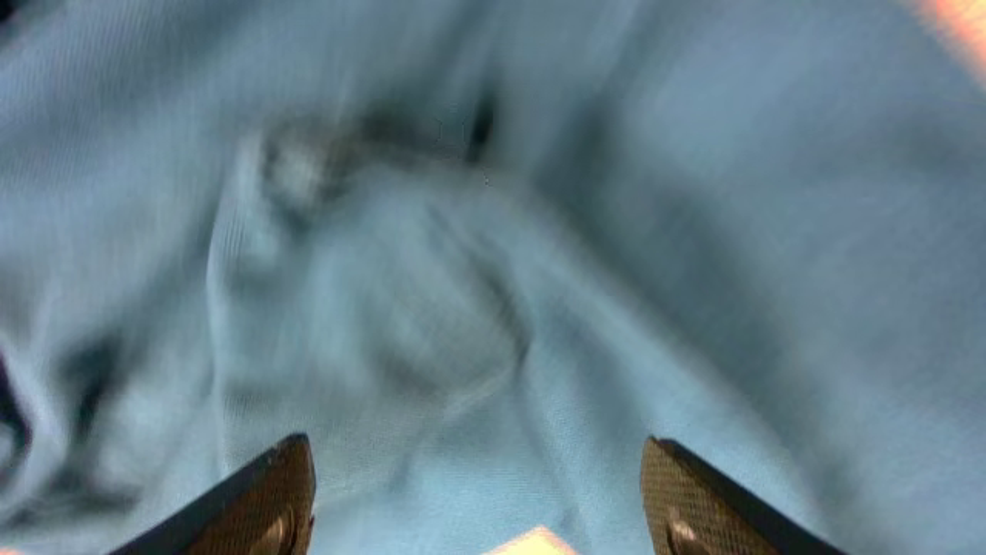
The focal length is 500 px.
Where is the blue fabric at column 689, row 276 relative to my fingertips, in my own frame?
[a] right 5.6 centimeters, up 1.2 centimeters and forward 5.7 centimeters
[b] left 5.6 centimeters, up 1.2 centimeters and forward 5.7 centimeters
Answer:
a
